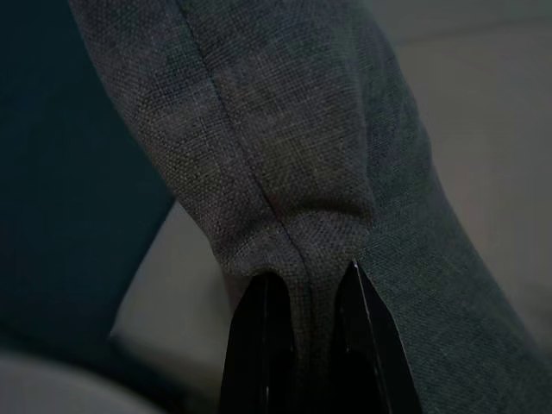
### The point at column 141, row 34 or the point at column 498, row 373, which one's closer?
The point at column 141, row 34

### How far from the camera would you say the point at column 118, row 88 is?
Around 90 millimetres

### What distance separates the point at column 84, row 15 from the camera?
Around 92 millimetres

### Is the point at column 215, row 245 less than 40 millimetres from the camera?
No

### Range to the point at column 310, row 169?
Around 82 millimetres

